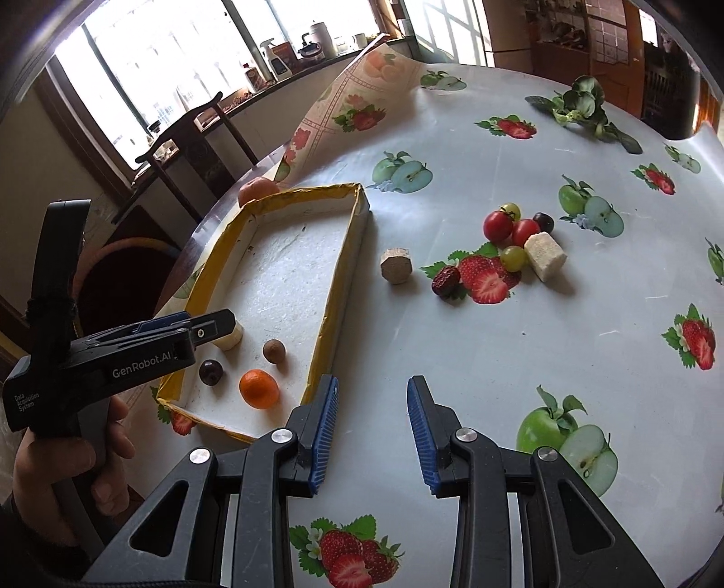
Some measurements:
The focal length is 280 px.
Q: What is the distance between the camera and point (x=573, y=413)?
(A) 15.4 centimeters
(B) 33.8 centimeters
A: A
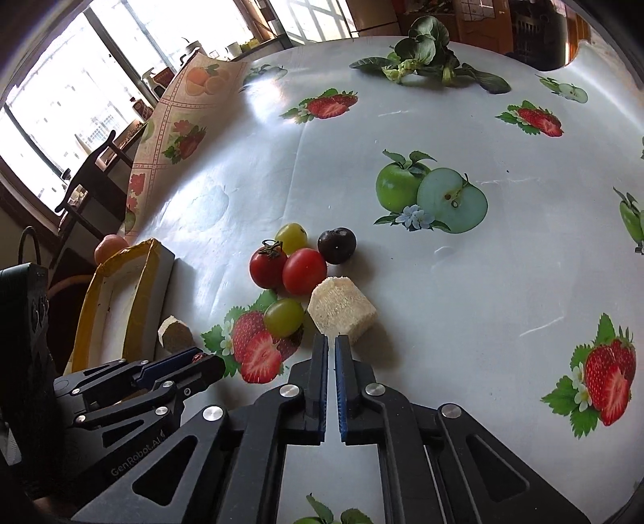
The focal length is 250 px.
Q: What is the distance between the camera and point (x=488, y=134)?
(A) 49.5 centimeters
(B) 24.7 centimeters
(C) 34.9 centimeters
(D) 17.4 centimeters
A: D
